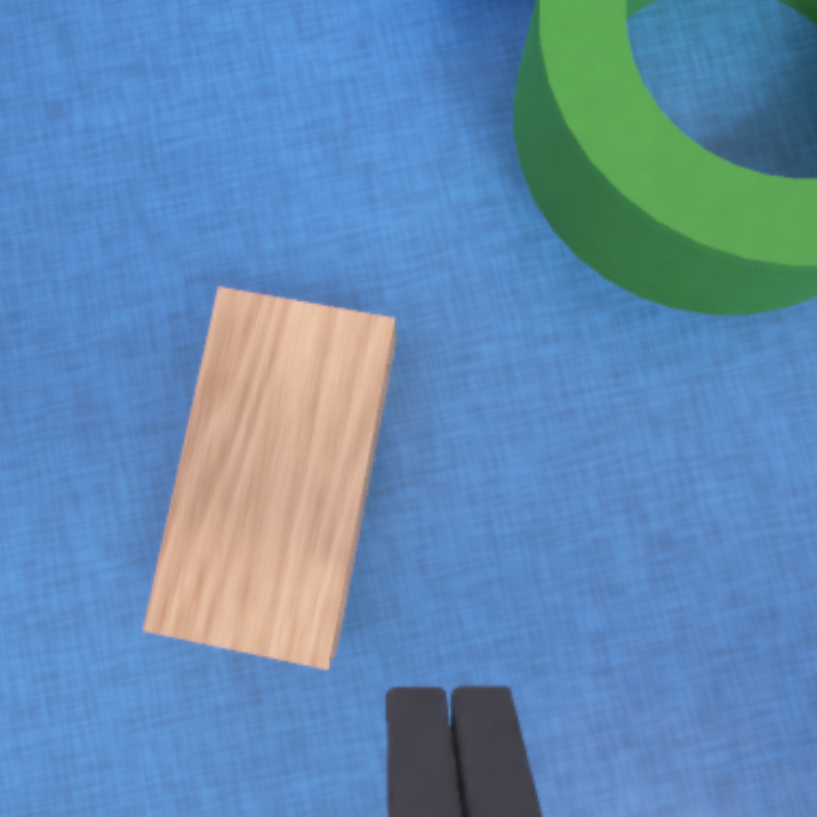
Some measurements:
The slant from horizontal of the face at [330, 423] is 0°.
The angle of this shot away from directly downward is 6°.
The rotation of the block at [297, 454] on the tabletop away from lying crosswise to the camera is 79°.
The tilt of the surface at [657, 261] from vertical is 0°.
